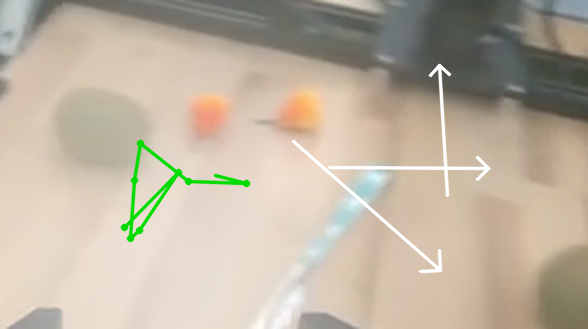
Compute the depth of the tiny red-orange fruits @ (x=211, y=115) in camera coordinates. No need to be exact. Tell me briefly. Maybe 554 millimeters.
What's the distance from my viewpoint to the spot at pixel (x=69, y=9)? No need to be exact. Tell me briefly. Looks like 679 millimeters.
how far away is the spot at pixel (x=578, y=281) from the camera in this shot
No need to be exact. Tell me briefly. The depth is 466 millimeters.
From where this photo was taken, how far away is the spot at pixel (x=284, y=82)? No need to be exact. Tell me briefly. That's 642 millimeters.
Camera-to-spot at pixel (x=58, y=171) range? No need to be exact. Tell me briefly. 503 millimeters from the camera.
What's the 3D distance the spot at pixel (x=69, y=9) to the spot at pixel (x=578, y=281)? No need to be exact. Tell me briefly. ~488 millimeters
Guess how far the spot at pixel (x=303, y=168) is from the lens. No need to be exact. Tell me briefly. Approximately 557 millimeters.
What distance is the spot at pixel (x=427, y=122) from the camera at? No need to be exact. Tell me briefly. 634 millimeters from the camera.
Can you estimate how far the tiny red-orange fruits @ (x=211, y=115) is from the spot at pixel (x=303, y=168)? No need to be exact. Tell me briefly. About 81 millimeters.
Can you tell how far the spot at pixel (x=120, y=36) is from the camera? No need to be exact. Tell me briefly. 656 millimeters or so.
